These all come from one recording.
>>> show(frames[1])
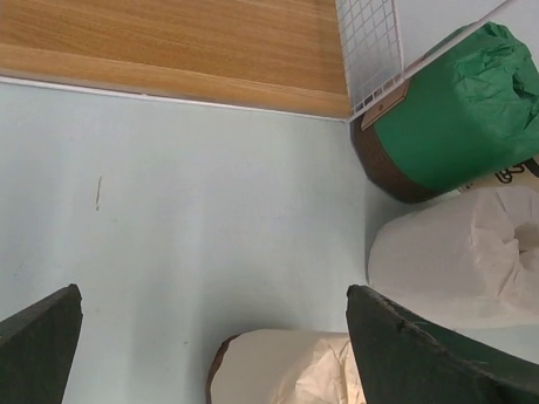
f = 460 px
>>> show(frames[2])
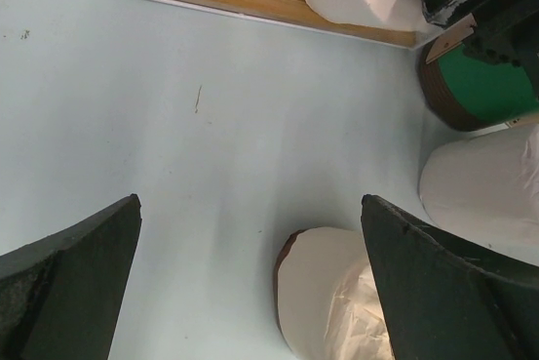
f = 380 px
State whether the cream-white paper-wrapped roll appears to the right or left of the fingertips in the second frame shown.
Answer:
Right.
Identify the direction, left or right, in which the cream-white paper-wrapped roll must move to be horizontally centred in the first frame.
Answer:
Left.
